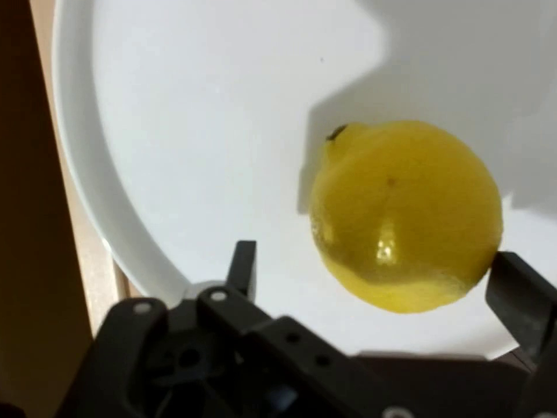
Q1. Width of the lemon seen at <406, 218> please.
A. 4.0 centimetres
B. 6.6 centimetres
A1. B.

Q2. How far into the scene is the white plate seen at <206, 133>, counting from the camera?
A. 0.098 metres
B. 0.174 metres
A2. B.

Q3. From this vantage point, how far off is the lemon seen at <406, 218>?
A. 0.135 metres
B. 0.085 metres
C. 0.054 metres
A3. A.

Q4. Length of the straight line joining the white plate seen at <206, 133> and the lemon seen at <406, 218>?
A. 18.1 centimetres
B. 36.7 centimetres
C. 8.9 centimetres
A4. C.

